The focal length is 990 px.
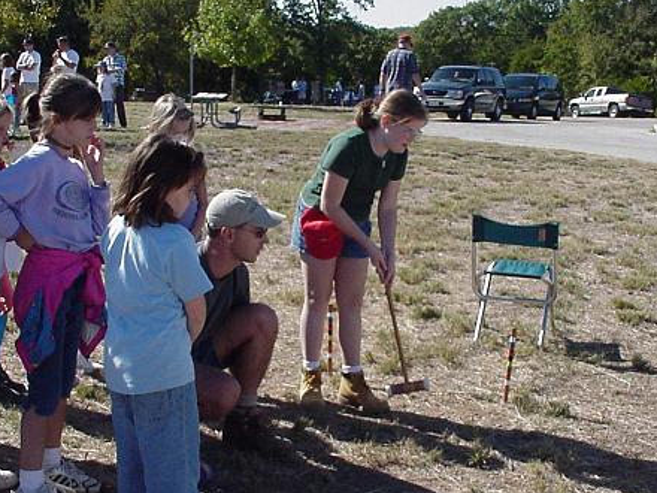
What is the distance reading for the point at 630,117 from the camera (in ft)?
155

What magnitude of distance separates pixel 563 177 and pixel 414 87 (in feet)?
14.1

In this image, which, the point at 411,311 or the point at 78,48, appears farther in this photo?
the point at 78,48

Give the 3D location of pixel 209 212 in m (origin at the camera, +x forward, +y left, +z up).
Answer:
(4.40, 0.53, 0.15)

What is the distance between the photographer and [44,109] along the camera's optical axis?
386 centimetres

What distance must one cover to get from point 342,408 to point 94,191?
7.30 ft

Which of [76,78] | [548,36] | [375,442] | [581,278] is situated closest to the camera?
[76,78]

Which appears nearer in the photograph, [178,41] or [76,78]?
[76,78]

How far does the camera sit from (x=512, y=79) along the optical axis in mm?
37099

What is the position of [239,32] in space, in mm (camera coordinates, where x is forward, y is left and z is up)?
(42441, 3814, 9189)

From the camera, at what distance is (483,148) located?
1959 cm

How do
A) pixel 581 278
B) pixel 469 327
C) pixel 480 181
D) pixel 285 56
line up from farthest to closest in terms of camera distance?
pixel 285 56 → pixel 480 181 → pixel 581 278 → pixel 469 327

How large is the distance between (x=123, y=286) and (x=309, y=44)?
59.2 metres

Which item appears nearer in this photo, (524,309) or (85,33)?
(524,309)

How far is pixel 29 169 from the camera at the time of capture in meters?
3.77

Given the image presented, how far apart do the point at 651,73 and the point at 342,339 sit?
56.5 m

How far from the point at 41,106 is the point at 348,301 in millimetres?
2280

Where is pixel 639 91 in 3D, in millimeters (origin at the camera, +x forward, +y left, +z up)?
(52640, -16405, 8144)

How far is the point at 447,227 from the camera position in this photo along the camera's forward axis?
11.2 m

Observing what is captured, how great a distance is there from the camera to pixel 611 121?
39.7 m

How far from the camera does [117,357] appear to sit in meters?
3.46

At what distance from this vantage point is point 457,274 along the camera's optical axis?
9091 mm

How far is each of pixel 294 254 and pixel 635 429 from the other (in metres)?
4.54
